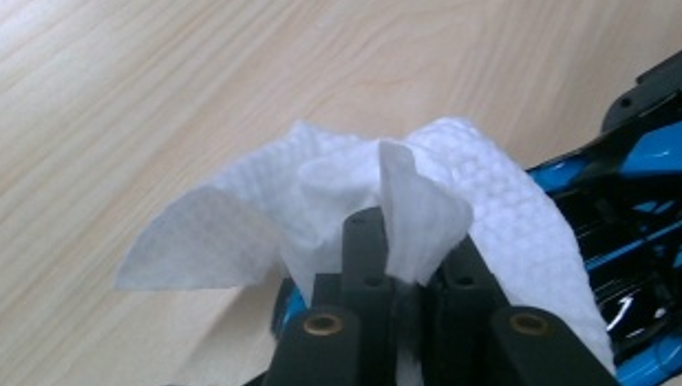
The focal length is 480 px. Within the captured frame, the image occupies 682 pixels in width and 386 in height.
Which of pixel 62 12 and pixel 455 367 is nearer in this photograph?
pixel 455 367

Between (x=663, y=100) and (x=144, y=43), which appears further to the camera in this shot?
(x=144, y=43)

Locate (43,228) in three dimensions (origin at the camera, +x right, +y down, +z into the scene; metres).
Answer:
(-0.085, 0.010, 0.138)

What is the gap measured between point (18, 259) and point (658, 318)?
0.547ft

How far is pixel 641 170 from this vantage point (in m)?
0.13

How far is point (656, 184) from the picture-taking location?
126 millimetres

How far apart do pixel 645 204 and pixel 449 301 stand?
0.267ft

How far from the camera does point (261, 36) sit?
0.17m

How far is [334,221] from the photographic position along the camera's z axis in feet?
0.30

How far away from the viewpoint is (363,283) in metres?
0.07

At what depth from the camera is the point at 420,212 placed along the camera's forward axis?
0.08 meters

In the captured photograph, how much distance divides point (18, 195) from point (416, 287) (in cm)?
12.5

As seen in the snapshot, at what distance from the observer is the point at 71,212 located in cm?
14.1

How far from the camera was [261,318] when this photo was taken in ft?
0.43

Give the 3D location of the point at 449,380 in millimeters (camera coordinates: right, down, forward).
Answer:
(17, 29, 71)

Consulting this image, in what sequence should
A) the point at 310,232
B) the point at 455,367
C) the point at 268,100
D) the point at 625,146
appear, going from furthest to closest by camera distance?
the point at 268,100
the point at 625,146
the point at 310,232
the point at 455,367

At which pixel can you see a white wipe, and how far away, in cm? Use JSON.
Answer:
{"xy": [349, 204], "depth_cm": 9.1}
